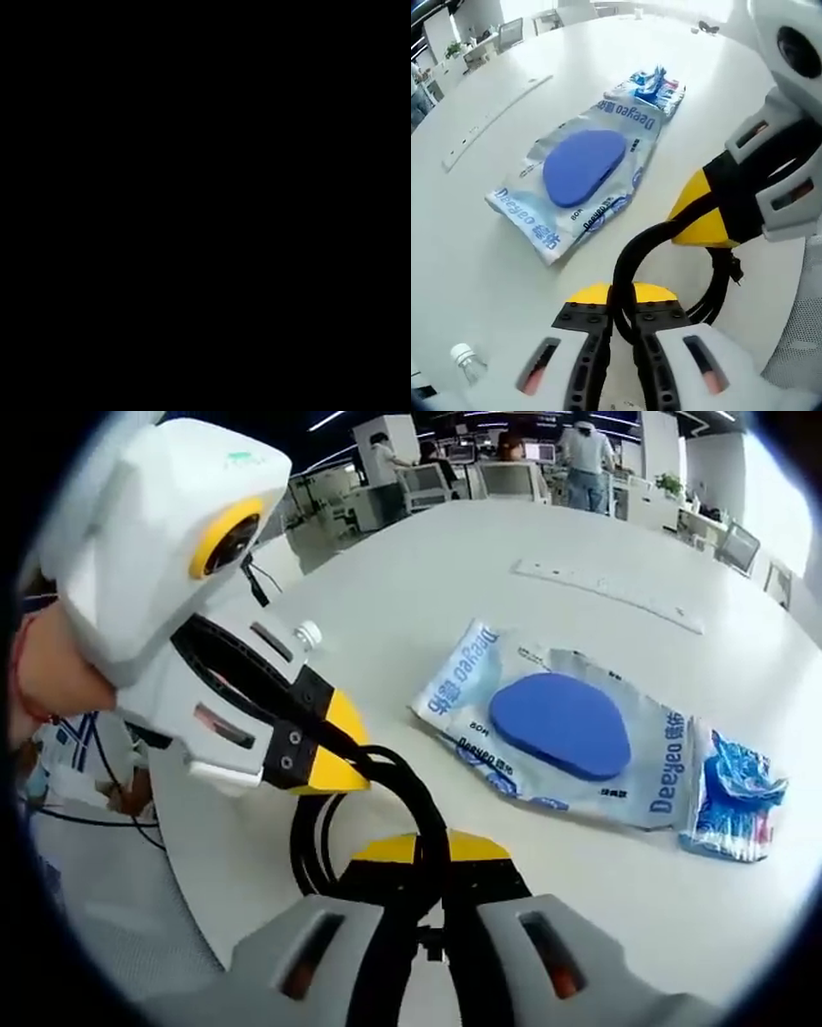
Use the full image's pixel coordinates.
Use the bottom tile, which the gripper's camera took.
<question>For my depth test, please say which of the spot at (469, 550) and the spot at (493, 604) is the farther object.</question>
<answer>The spot at (469, 550).</answer>
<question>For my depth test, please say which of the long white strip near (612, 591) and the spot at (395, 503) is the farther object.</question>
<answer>The spot at (395, 503).</answer>
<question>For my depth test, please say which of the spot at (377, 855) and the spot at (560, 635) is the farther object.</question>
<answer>The spot at (560, 635).</answer>
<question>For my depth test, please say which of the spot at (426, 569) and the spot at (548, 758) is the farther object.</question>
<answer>The spot at (426, 569).</answer>
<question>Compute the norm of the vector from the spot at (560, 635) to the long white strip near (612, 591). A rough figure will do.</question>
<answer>15 centimeters.</answer>
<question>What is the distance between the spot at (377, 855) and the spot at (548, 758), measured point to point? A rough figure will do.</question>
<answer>13 centimeters.</answer>
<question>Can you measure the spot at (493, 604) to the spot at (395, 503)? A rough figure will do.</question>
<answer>347 centimeters.</answer>
